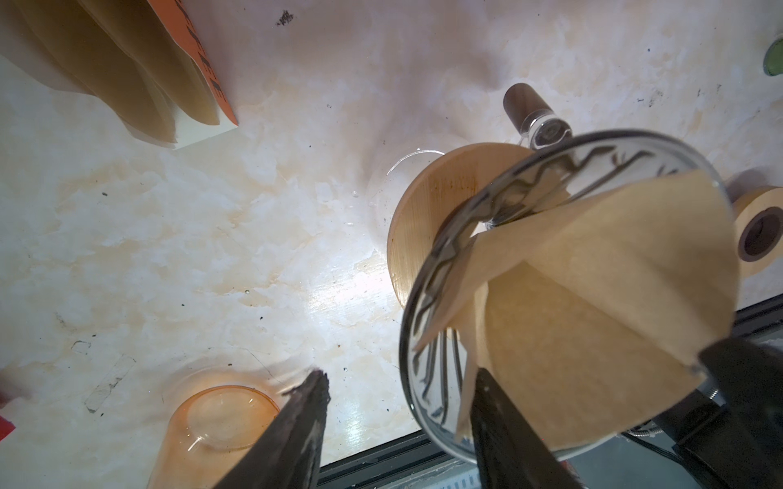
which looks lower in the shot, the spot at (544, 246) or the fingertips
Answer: the fingertips
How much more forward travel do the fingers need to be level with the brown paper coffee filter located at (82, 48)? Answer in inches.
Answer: approximately 3.5 inches
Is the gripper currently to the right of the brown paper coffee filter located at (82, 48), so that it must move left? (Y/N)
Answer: Y
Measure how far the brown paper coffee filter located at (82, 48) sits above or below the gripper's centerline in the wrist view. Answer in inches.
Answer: up by 4.0 inches
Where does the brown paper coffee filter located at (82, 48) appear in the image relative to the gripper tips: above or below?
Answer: above
